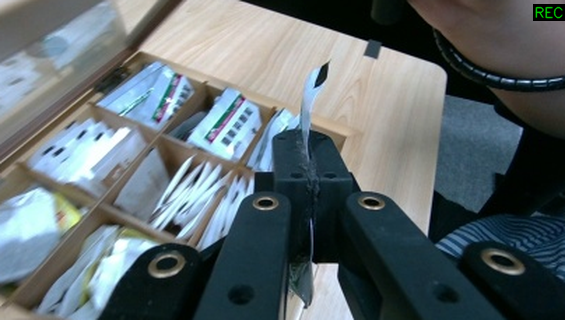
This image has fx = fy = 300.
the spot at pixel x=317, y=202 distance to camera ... 3 inches
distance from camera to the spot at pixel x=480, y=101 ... 44 inches
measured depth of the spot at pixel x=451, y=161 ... 48 inches
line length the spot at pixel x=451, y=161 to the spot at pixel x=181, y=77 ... 48 inches
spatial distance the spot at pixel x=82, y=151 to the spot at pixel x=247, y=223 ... 9 inches
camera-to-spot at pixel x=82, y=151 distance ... 9 inches
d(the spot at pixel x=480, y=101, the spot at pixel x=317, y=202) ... 50 inches
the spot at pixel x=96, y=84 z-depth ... 10 inches
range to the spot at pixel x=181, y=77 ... 11 inches
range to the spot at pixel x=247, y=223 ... 3 inches
